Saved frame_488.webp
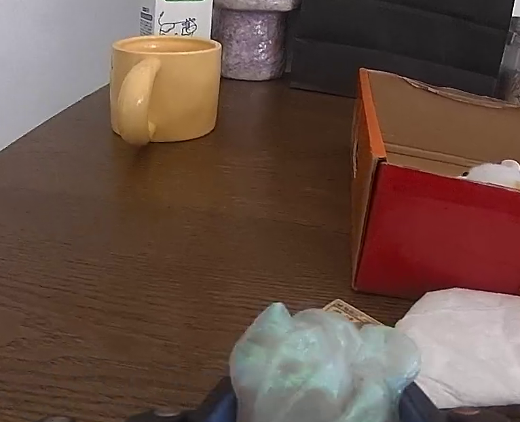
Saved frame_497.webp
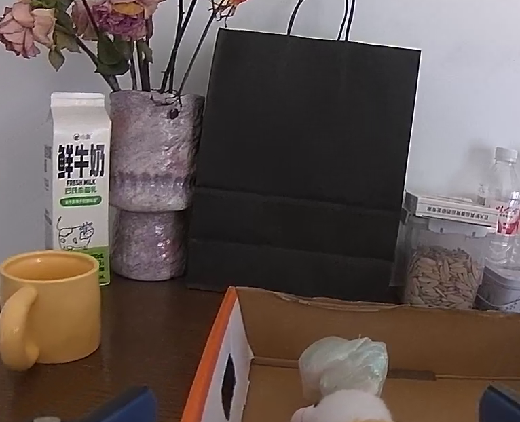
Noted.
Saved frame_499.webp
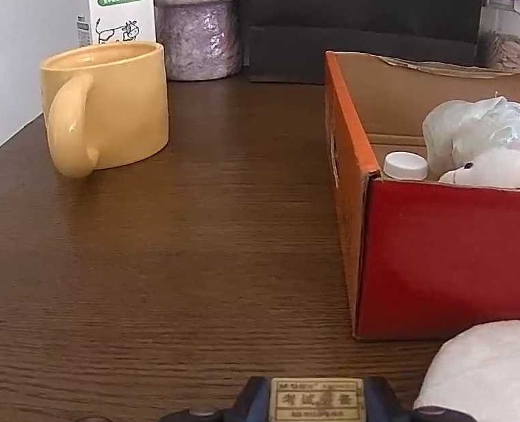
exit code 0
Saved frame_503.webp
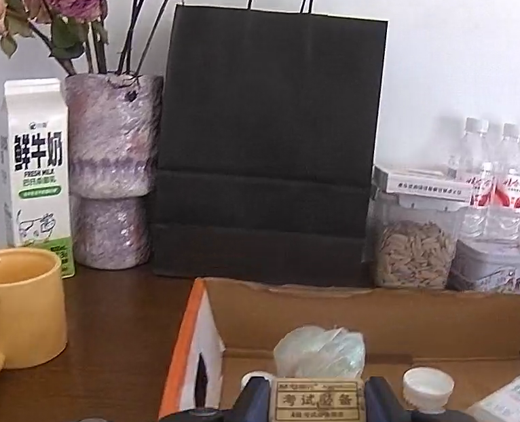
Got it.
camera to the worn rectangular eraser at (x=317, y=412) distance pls 0.134 m.
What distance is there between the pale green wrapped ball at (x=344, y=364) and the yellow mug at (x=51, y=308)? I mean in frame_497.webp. 0.242 m.
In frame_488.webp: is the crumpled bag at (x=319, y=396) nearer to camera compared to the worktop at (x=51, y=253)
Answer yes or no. Yes.
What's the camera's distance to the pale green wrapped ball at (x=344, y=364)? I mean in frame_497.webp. 0.345 m.
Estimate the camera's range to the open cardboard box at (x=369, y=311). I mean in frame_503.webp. 0.424 m.
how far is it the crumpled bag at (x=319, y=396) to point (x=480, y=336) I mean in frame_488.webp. 0.112 m.
